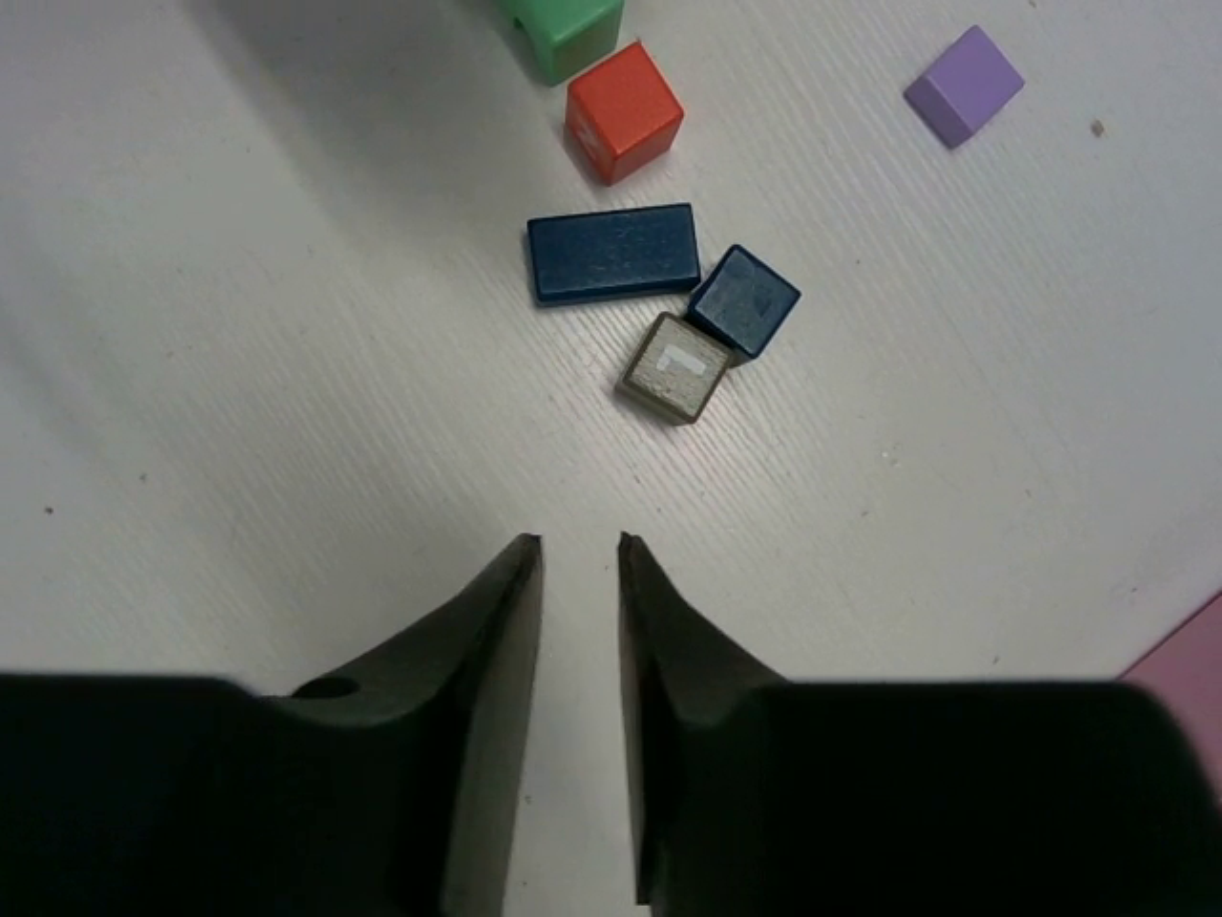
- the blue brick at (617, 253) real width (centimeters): 3.0
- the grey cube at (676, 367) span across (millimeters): 29
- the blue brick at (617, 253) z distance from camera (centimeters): 26.7
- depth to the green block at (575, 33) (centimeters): 25.0
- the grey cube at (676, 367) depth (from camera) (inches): 10.0
